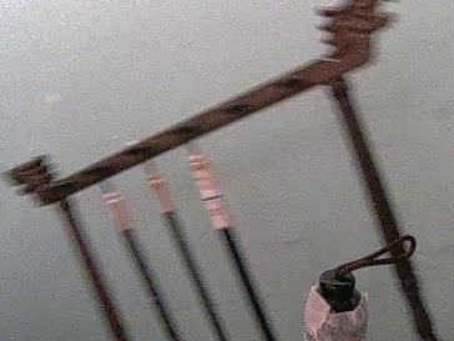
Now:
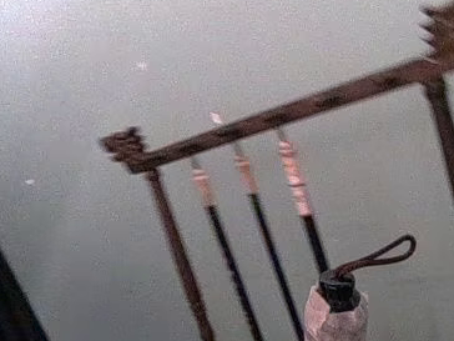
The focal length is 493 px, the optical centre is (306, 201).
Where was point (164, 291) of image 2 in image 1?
[86, 331]
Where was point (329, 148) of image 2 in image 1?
[244, 162]
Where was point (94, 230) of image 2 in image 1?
[5, 272]
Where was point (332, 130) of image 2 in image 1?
[245, 144]
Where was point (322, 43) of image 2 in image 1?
[226, 55]
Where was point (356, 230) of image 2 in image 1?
[278, 245]
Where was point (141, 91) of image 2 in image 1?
[44, 119]
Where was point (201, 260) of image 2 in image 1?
[123, 293]
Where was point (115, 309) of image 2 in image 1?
out of view
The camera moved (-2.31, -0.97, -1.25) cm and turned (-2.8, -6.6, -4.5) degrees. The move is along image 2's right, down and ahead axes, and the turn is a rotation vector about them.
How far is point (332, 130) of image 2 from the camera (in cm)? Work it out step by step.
In image 1: (245, 144)
Lens distortion: small
Without the rotation = (245, 144) rotated by (2.8, 6.6, 4.5) degrees = (307, 118)
Shift in x = 307 − 332 = -25 px
Pixels from centre = 307 − 306 = 1 px
Depth = (focal length × move right − pixels from centre × move ahead) / shift = (493 × (-2.31) − 1 × (-1.25)) / (-25) = (-1138.83 − (-1.25)) / (-25) = -1137.58 / (-25) = 45.5 cm
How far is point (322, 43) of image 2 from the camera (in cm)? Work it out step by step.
In image 1: (226, 55)
Lens distortion: small
Without the rotation = (226, 55) rotated by (2.8, 6.6, 4.5) degrees = (295, 26)
Shift in x = 295 − 322 = -27 px
Pixels from centre = 295 − 306 = -11 px
Depth = (focal length × move right − pixels from centre × move ahead) / shift = (493 × (-2.31) − (-11) × (-1.25)) / (-27) = (-1138.83 − 13.75) / (-27) = -1152.58 / (-27) = 42.7 cm
